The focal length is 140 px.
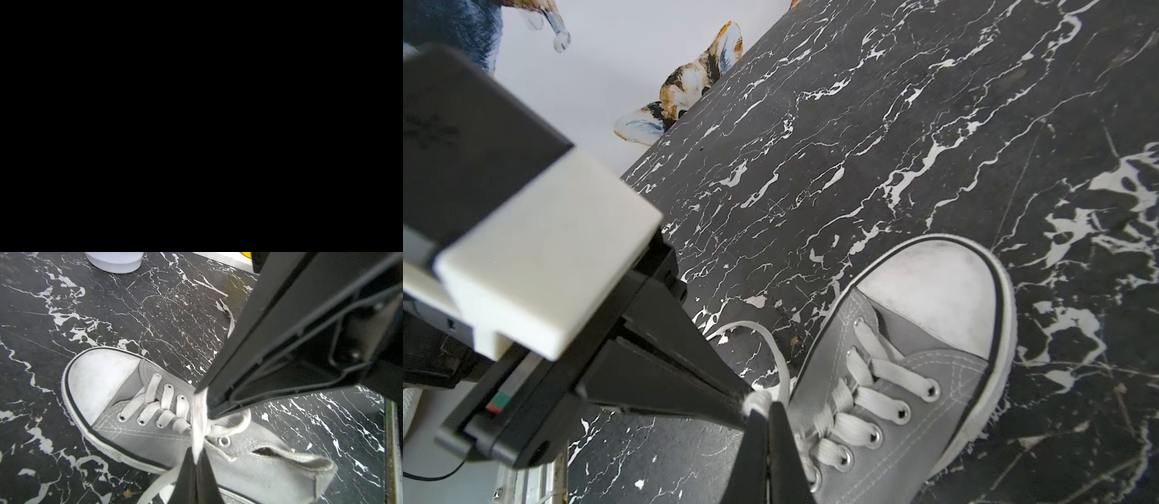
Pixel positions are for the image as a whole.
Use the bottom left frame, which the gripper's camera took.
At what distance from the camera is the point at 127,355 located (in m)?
0.141

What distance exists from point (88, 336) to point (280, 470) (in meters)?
0.258

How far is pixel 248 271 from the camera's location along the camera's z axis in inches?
14.63

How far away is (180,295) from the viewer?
0.859 feet

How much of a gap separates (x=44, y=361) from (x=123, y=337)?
8.5cm

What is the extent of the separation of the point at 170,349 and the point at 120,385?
0.313 feet

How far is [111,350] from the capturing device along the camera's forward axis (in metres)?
0.139

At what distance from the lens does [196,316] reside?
24.9 centimetres

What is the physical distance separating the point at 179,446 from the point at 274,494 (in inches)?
3.73

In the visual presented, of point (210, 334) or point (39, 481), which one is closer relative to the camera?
point (39, 481)

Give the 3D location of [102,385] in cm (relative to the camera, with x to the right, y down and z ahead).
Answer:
(-8.1, 0.9, 12.1)

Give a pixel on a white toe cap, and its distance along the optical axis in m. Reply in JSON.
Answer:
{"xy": [98, 382], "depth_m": 0.121}

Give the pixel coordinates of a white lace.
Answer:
(198,422)

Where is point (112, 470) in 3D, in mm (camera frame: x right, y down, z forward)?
(-78, 82, 130)

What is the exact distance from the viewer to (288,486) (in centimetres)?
12.8

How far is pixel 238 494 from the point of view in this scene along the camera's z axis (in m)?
0.124

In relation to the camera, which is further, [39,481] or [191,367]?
[191,367]

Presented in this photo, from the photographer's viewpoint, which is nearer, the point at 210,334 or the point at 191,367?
the point at 191,367

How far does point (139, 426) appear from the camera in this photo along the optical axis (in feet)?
0.398
